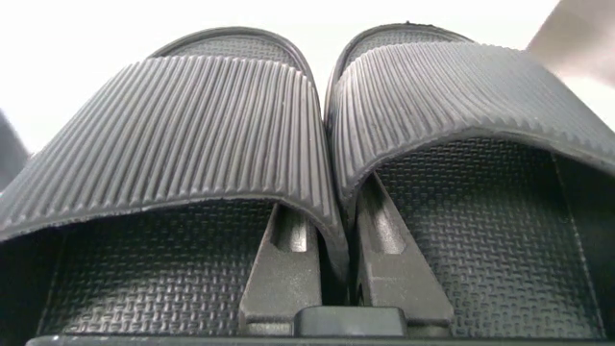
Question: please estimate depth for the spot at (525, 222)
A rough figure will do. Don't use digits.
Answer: four inches

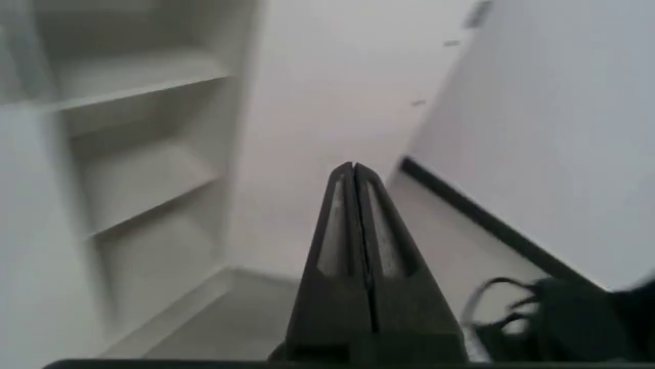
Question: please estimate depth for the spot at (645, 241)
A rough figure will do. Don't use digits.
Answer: thirty-three inches

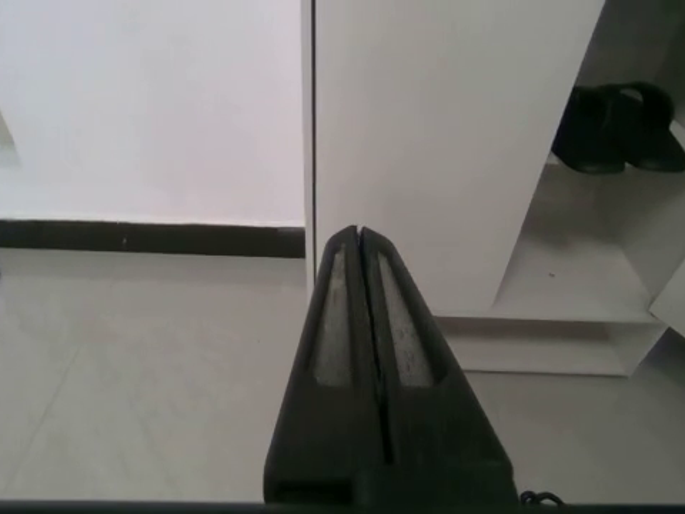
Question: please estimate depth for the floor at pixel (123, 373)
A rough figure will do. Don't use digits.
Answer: thirty inches

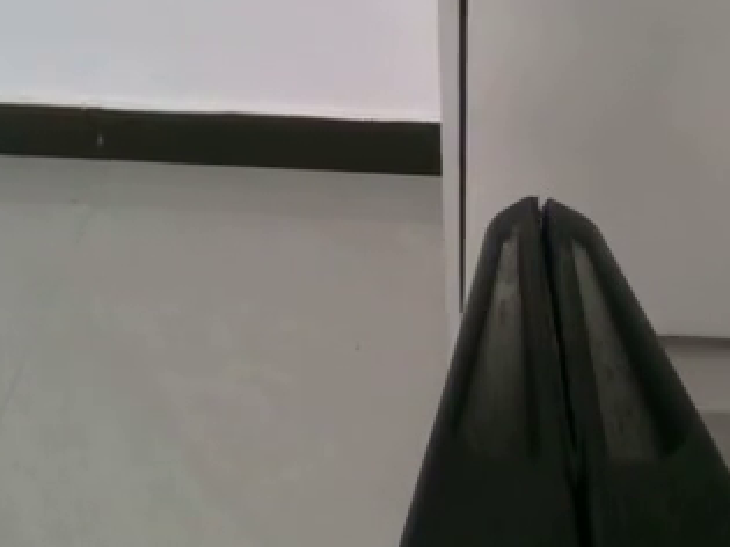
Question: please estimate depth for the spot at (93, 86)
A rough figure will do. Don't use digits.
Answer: thirty-three inches

